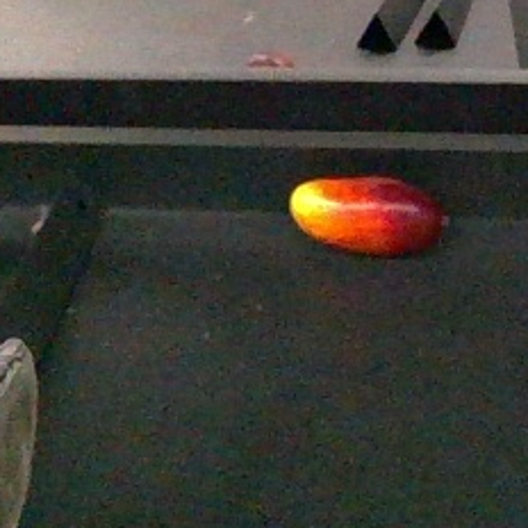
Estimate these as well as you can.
1. Holding the camera still, in which sideways direction must the mango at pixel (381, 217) be moved to be centred in the image?
left
2. Is the mango narrower than 3 centimeters or not? True or false?
False
